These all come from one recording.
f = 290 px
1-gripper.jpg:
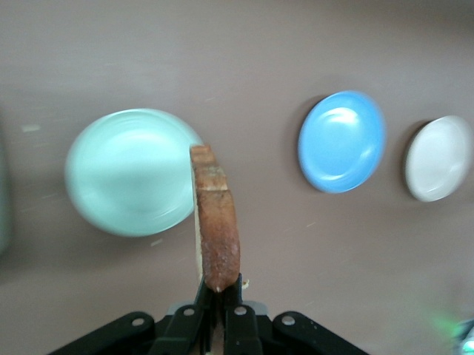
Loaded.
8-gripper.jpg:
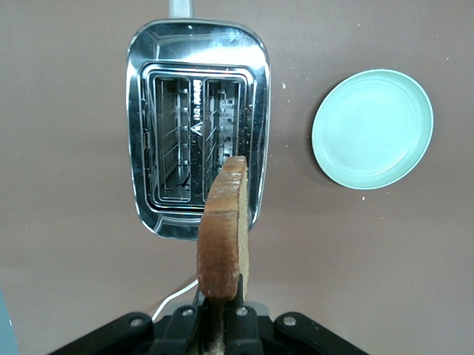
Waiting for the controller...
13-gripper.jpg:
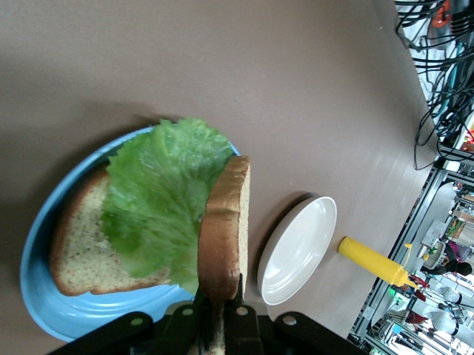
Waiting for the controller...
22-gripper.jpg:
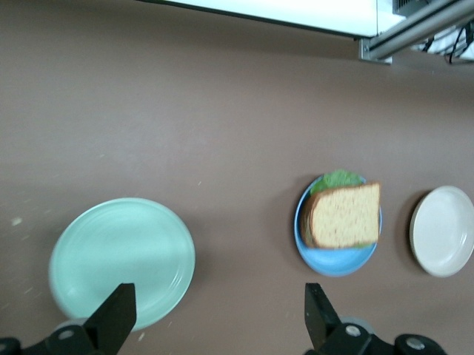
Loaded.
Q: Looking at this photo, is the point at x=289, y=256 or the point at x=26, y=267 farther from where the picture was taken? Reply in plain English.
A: The point at x=289, y=256, it's more distant.
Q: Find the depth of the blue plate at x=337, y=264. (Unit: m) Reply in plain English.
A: 0.56m, roughly.
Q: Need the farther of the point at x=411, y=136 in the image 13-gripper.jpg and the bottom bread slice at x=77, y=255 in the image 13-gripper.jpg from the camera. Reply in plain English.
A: The point at x=411, y=136 in the image 13-gripper.jpg sits farther back.
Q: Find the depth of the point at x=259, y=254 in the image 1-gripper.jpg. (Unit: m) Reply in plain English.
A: Depth: 0.58m.
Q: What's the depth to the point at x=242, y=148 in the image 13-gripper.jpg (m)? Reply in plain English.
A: Roughly 0.31m from the viewpoint.
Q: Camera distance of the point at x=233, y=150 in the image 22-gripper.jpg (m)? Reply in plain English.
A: Its depth is about 0.50m.
